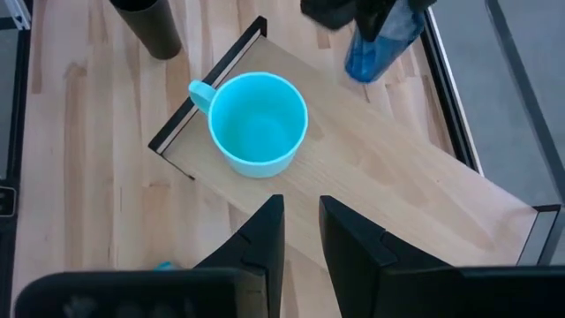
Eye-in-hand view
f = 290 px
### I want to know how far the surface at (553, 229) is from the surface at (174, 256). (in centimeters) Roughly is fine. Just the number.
48

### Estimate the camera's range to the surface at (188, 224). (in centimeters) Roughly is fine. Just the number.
45

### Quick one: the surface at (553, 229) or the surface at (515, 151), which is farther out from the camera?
surface at (515, 151)

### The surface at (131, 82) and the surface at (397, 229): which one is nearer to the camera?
surface at (397, 229)

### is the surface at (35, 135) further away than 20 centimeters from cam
yep

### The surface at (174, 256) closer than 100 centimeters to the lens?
yep

